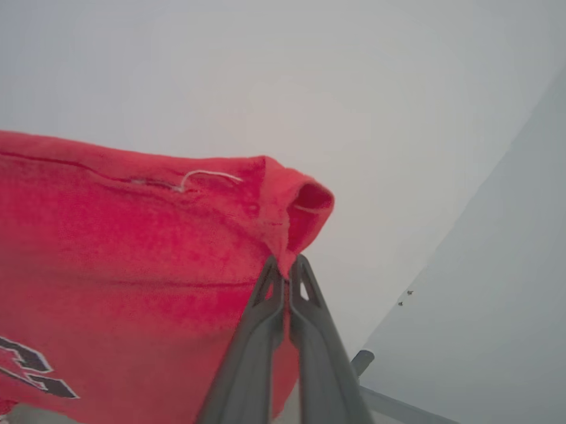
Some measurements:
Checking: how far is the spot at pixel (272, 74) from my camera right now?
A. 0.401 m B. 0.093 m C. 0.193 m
A
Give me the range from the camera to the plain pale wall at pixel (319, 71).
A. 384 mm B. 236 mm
A
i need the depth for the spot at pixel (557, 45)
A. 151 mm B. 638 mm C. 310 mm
C
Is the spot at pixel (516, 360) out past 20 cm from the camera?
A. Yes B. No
A
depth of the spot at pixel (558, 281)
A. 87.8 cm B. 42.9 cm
B
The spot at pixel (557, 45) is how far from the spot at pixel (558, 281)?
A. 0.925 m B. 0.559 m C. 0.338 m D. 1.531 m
C
